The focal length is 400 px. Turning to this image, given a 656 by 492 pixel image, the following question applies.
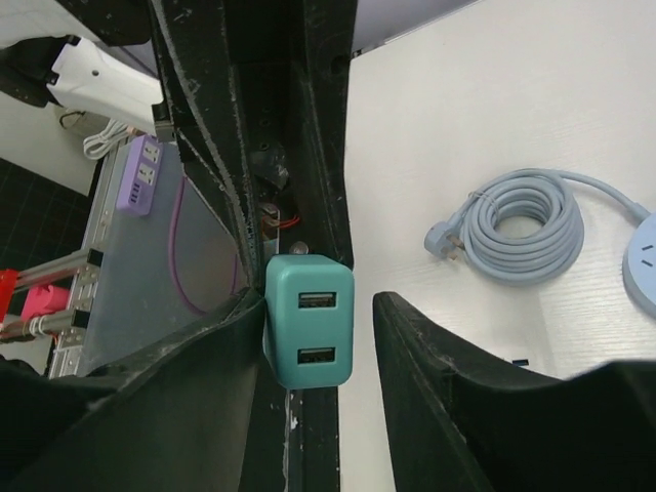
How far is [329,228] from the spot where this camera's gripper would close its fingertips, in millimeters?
25

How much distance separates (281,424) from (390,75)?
0.491 metres

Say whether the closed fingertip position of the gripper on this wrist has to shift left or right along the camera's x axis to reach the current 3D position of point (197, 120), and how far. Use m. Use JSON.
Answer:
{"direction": "left", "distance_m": 0.041}

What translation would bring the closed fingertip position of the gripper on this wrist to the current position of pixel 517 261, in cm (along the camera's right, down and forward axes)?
(17.5, -0.1, 21.1)

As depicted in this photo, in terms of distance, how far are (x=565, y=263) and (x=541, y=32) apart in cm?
30.1

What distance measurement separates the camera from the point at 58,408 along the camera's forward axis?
40 millimetres

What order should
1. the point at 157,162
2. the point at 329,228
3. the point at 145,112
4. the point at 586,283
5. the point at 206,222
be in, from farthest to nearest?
the point at 157,162, the point at 206,222, the point at 145,112, the point at 586,283, the point at 329,228

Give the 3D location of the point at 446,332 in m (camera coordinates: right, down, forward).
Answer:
(0.029, 0.021, 0.096)

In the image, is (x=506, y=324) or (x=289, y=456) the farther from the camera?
(x=289, y=456)

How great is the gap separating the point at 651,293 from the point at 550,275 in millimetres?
75

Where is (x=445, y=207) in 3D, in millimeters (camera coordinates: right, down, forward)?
(138, -40, 462)

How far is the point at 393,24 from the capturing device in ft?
2.078

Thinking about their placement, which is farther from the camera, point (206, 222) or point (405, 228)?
point (206, 222)

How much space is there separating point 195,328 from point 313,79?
0.308ft

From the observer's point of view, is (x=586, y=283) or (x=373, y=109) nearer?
(x=586, y=283)

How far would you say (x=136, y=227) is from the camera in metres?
0.750

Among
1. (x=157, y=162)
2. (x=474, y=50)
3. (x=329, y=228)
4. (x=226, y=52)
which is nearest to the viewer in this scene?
(x=226, y=52)

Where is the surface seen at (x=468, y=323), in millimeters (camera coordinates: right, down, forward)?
(144, 81, 402)

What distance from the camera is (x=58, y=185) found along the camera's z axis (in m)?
2.027

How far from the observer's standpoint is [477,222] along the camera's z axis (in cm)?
39.0

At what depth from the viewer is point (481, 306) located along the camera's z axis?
0.402m

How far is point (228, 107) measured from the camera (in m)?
0.136

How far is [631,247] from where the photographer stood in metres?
0.332

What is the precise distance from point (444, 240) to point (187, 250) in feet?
1.391

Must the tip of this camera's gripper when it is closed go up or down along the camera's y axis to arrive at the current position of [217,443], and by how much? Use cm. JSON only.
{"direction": "down", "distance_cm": 2.5}

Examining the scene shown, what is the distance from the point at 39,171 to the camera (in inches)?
76.77

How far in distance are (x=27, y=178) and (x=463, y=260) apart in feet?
7.124
